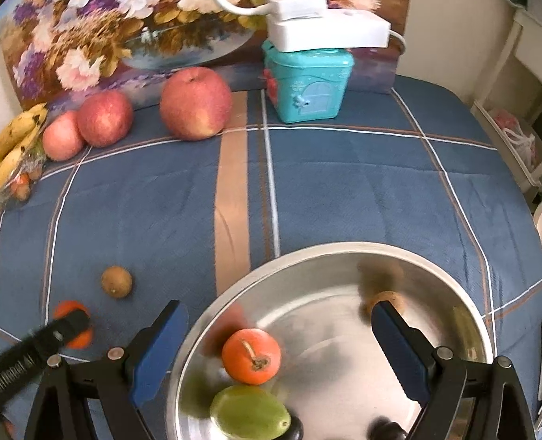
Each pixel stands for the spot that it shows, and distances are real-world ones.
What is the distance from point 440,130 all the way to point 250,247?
11.50 inches

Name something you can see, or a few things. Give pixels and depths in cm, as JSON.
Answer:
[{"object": "round steel basin", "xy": [358, 281], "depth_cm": 15.3}]

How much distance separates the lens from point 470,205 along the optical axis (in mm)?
196

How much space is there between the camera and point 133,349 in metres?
0.068

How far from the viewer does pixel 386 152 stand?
0.223 metres

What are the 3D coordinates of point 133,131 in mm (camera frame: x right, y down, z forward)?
(-167, -110, 246)

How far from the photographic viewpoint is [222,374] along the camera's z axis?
13.0 centimetres

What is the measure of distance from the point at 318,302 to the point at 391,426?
0.108 meters

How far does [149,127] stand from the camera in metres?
0.246

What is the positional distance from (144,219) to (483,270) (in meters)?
0.310

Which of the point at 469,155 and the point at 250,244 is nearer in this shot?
the point at 250,244

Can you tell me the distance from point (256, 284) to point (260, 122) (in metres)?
0.176

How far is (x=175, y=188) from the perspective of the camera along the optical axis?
19.8 cm

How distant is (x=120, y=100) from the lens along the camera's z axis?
21.5 centimetres

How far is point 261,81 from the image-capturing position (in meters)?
0.271

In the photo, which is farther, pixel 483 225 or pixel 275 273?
pixel 483 225

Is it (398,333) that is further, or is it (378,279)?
(378,279)

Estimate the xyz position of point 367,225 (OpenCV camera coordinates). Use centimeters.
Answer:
(7.4, 0.4, 17.7)
